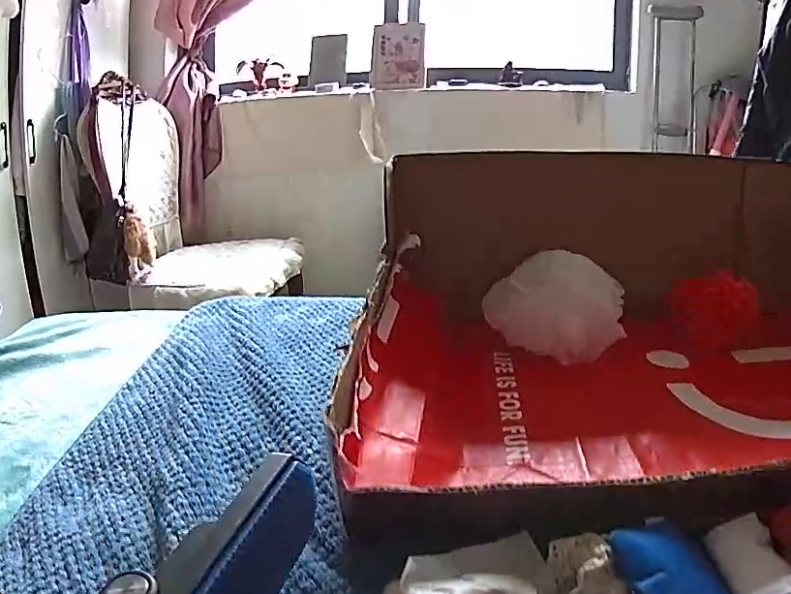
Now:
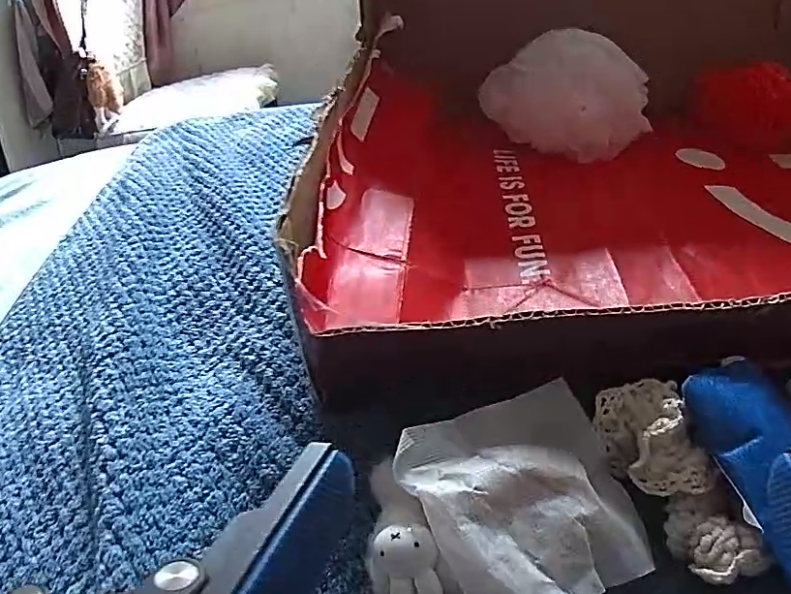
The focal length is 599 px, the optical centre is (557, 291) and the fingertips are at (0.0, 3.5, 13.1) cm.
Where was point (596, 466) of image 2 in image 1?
[547, 592]
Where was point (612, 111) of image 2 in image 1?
[591, 323]
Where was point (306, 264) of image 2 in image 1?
[346, 441]
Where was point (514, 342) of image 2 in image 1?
[494, 504]
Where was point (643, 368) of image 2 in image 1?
[590, 526]
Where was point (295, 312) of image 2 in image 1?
[335, 475]
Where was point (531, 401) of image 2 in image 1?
[503, 545]
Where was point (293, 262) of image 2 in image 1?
[337, 439]
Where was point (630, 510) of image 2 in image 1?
out of view
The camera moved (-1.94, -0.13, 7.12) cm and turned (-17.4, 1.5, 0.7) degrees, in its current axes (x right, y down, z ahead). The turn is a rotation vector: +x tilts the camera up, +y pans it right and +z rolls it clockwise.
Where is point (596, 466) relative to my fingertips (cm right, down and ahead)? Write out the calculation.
In image 1: (547, 592)
Lens distortion: too large to triangulate
Estimated depth ≈ 15.7 cm
Right of the camera = (x − centre x) × depth ÷ focal length = (596 − 557) × 15.7 ÷ 599 = 1.0 cm
Down from the camera = (y − centre y) × depth ÷ focal length = (466 − 291) × 15.7 ÷ 599 = 4.6 cm
From the fingertips = (right, down, depth) − fingertips = (1.0, 4.6, 15.7) − (0.0, 3.5, 13.1) = (1.0, 1.1, 2.6) cm
Between the fingers? no
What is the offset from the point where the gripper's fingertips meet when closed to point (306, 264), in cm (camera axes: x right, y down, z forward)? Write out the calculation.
In image 1: (346, 441)
Lens distortion: too large to triangulate
Estimated depth ≈ 15.9 cm
Right of the camera ≈ -7.1 cm
Down from the camera ≈ -0.8 cm
From the fingertips = (right, down, depth) − fingertips = (-7.1, -0.8, 15.9) − (0.0, 3.5, 13.1) = (-7.1, -4.3, 2.8) cm
Between the fingers? no
